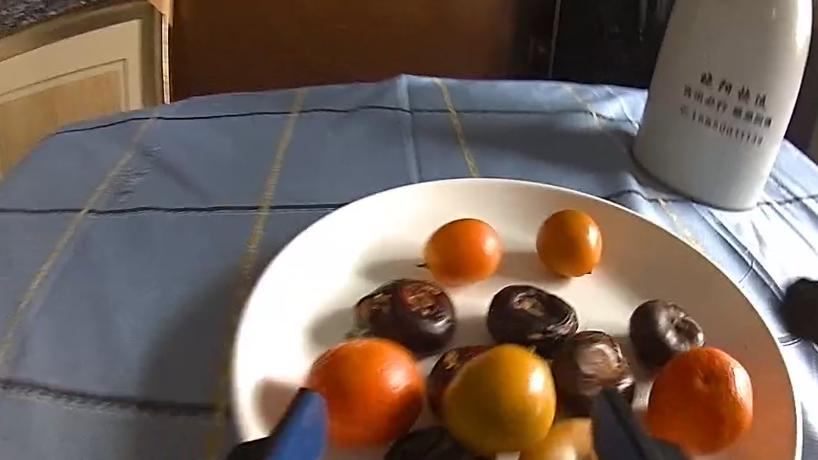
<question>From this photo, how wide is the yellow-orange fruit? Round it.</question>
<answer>approx. 0.04 metres</answer>
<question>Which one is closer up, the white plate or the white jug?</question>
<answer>the white plate</answer>
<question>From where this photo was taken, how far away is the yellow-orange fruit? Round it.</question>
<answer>approx. 0.15 metres</answer>
